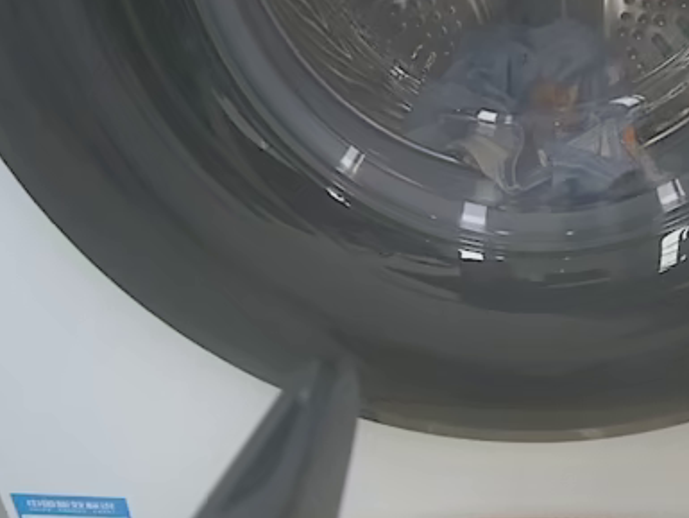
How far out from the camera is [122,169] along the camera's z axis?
1.266 ft

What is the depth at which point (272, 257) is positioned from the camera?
40.4 centimetres

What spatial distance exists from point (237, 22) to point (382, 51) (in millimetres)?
63

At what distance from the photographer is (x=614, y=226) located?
0.410 metres

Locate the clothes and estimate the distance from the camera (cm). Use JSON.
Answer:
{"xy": [541, 122], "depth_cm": 40.7}

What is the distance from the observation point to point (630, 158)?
1.322 ft

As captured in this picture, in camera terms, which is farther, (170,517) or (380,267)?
(170,517)

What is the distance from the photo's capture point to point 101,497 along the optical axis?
534 mm

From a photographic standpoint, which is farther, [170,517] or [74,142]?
[170,517]

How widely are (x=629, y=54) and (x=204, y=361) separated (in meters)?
0.260

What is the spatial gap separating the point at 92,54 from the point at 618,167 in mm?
234

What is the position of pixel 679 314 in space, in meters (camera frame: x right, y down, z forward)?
(0.152, 0.027, 0.379)

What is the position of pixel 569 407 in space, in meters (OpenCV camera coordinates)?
(0.108, 0.073, 0.412)

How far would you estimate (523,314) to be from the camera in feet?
1.313

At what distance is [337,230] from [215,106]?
0.246 ft

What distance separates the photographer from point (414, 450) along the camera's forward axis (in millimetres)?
489

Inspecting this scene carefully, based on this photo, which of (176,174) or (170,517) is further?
(170,517)

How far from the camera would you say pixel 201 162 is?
0.391 metres
